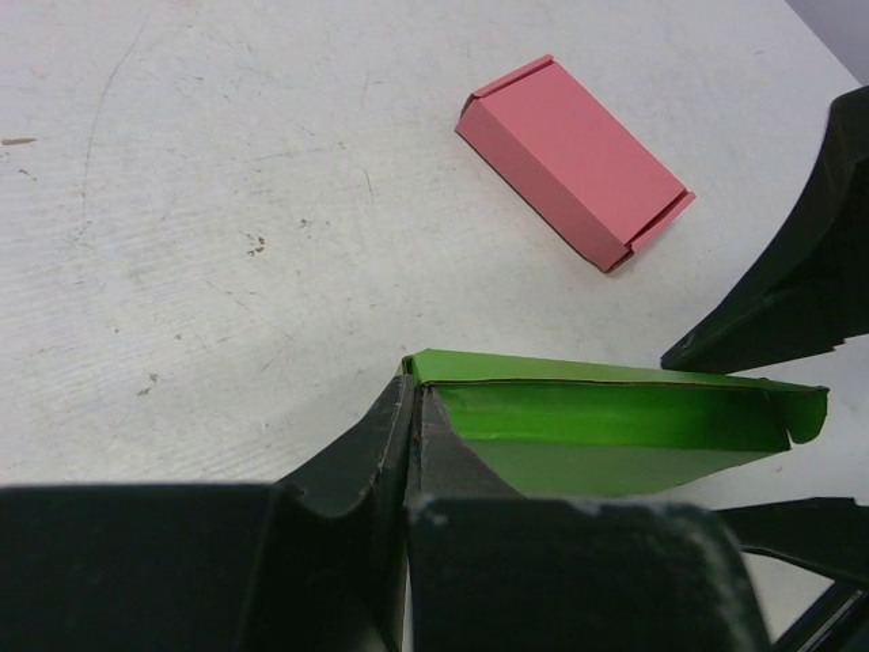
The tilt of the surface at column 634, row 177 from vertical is 90 degrees.
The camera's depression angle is 58 degrees.
